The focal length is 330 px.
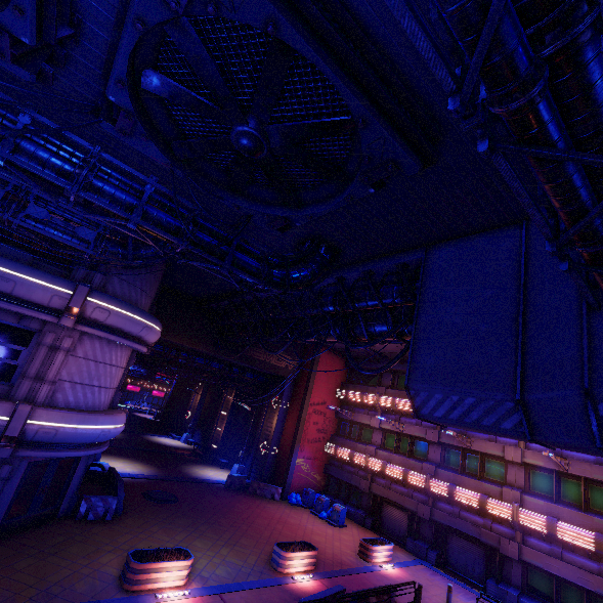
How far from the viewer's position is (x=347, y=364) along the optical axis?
102 ft

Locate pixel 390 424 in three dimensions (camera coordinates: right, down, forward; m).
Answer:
(6.53, 8.97, 23.65)

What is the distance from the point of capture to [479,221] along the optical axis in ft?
29.0

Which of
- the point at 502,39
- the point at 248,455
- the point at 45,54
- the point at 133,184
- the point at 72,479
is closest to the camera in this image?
the point at 502,39

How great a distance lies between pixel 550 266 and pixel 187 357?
1023 inches

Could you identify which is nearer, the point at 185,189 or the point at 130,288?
the point at 185,189

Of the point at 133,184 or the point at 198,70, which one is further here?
the point at 133,184

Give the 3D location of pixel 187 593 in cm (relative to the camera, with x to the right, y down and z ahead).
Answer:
(-391, 1011, 1140)

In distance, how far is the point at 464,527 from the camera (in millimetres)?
18961

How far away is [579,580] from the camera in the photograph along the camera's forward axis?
14.7 meters

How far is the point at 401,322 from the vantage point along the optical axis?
1231cm

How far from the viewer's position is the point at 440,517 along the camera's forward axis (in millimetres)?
20111

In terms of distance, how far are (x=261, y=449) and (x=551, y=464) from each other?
20.6m

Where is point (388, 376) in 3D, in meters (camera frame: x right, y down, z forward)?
(7.42, 6.36, 27.56)

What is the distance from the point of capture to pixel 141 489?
20.4 meters

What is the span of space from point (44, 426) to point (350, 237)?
1284 cm

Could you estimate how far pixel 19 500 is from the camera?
41.7ft

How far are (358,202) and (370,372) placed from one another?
6.70 metres

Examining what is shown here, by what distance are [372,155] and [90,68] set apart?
21.6ft

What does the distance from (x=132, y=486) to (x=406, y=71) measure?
2477cm

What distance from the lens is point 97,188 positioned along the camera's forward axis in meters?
7.64

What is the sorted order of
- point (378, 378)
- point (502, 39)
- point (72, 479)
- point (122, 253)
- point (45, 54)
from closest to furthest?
1. point (502, 39)
2. point (45, 54)
3. point (122, 253)
4. point (72, 479)
5. point (378, 378)

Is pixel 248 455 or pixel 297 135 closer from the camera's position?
pixel 297 135
